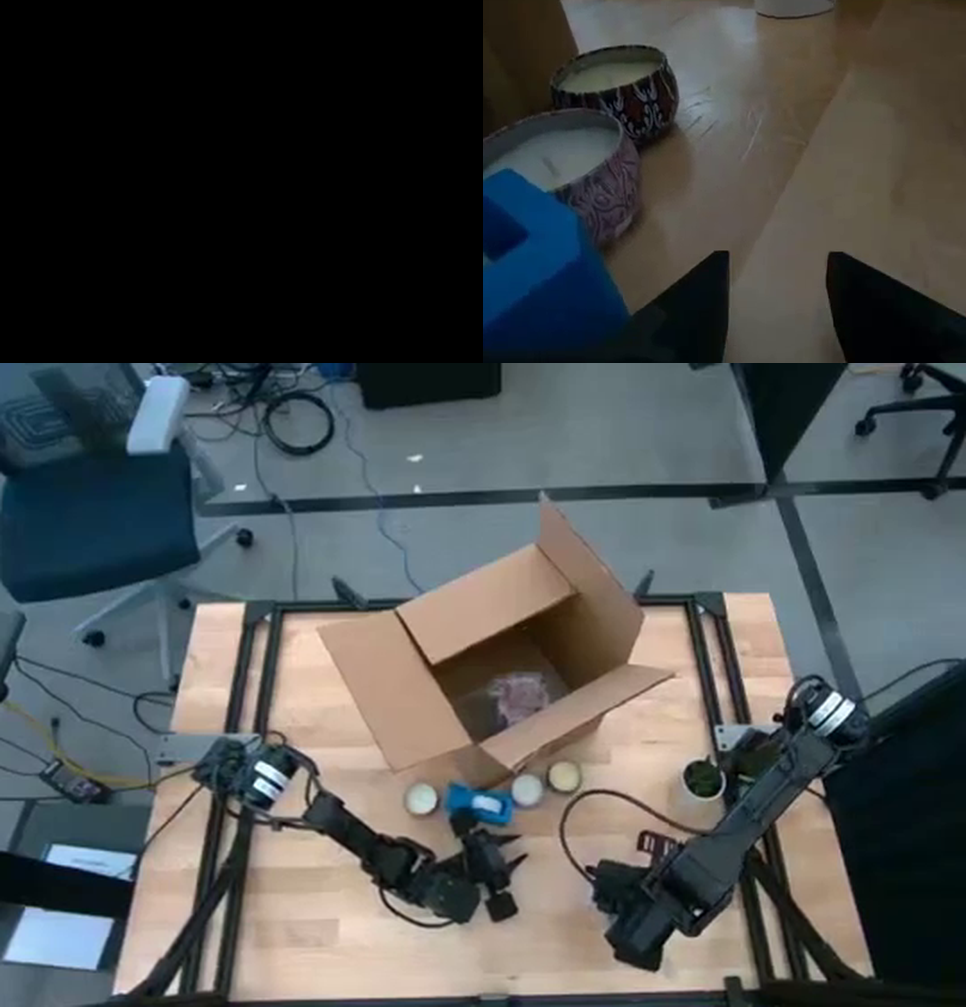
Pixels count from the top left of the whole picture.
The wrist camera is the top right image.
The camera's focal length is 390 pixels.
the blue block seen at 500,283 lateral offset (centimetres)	5.8 to the left
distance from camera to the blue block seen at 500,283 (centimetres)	7.6
